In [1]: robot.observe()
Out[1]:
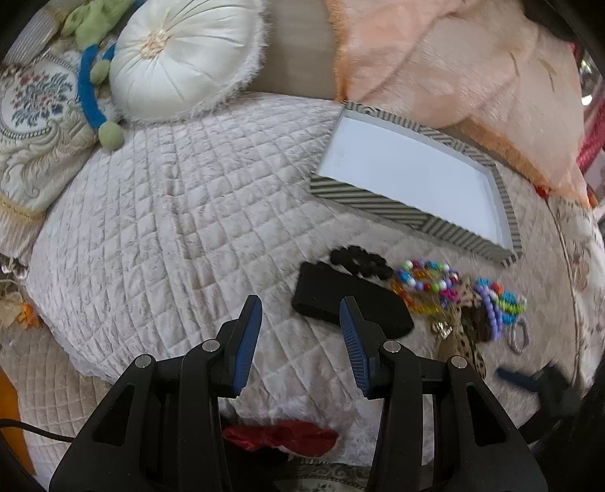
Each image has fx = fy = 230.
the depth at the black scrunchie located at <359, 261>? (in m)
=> approximately 0.230m
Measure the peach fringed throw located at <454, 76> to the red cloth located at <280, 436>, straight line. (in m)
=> approximately 0.626m
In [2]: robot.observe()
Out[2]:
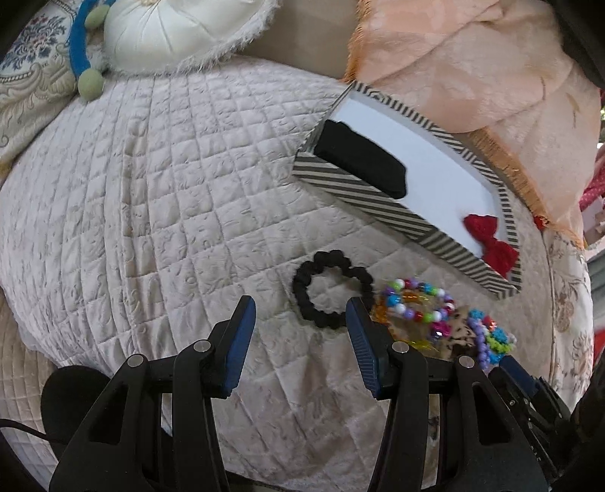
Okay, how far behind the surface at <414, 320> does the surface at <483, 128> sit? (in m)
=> approximately 0.138m
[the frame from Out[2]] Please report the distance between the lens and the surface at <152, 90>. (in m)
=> approximately 0.254m
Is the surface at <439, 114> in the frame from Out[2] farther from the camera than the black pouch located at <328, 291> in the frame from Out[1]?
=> yes
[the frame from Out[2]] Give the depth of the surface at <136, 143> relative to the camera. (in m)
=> approximately 0.204m
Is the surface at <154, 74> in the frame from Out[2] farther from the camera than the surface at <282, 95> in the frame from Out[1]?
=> no
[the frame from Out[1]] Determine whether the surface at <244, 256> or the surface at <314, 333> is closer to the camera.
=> the surface at <314, 333>
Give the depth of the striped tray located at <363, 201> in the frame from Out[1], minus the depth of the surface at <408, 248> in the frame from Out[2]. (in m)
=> 0.040m
